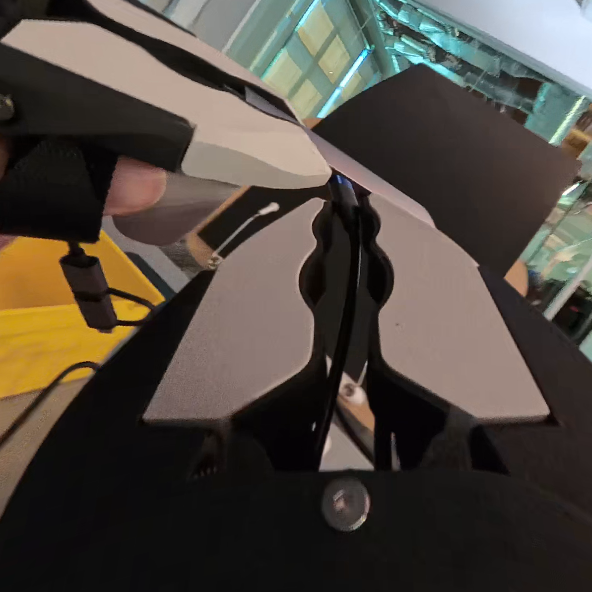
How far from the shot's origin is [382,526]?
0.05m

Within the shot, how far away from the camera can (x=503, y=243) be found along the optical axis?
412 millimetres

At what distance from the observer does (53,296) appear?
45.5cm

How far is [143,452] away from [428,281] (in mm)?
62

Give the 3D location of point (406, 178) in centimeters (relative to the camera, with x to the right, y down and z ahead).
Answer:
(13.5, -14.4, 45.3)

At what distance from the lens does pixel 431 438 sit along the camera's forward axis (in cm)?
7.0

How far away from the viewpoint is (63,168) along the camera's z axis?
3.97 inches

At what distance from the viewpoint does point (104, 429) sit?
2.83 inches

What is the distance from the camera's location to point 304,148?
0.416ft

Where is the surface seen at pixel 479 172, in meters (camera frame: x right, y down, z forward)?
(0.230, -0.155, 0.454)

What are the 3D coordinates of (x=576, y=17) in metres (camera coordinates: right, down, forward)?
(1.809, -1.794, 2.078)

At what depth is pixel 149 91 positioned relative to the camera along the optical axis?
0.10 metres

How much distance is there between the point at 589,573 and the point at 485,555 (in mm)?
11

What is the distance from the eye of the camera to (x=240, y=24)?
9.556 ft
